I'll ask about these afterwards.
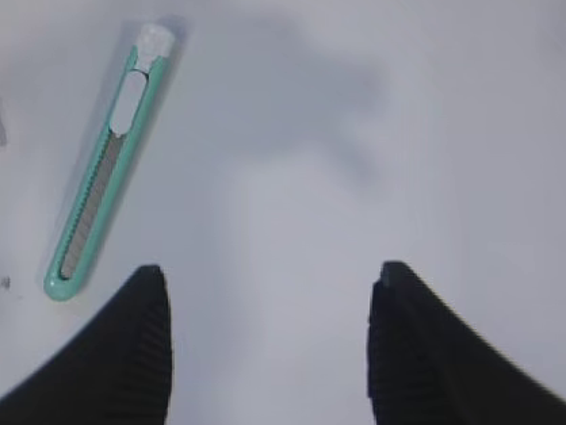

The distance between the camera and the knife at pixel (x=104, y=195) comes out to 29 cm.
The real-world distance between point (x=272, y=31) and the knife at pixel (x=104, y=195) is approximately 10 cm.
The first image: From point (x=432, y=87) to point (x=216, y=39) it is 10 cm.
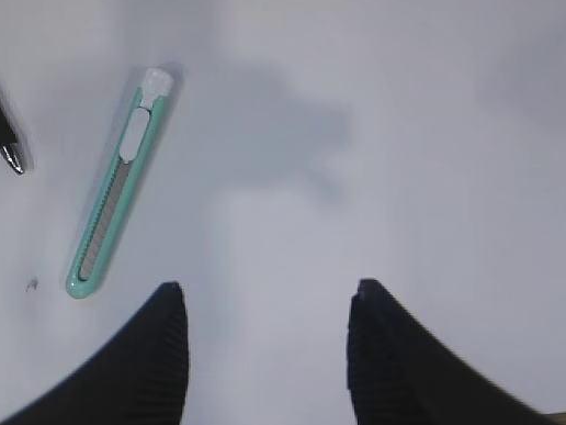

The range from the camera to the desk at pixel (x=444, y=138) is 29 cm.
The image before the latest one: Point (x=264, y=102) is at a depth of 29 cm.
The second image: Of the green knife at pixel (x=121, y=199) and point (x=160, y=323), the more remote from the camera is the green knife at pixel (x=121, y=199).
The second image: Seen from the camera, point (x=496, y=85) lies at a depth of 29 cm.
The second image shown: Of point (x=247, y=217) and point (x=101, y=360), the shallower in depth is point (x=101, y=360).
